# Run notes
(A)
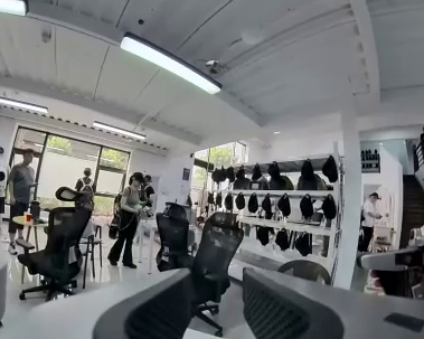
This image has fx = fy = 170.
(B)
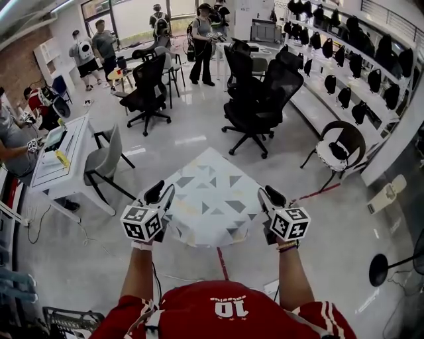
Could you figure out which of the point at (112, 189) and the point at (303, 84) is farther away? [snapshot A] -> The point at (112, 189).
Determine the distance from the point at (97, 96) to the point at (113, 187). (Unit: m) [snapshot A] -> 2.33 m.
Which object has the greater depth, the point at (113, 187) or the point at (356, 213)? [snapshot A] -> The point at (113, 187).
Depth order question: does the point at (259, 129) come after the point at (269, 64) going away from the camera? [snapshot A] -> Yep.
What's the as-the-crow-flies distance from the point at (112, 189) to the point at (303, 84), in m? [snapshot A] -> 4.68 m.
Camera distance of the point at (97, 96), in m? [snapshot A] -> 2.74 m.
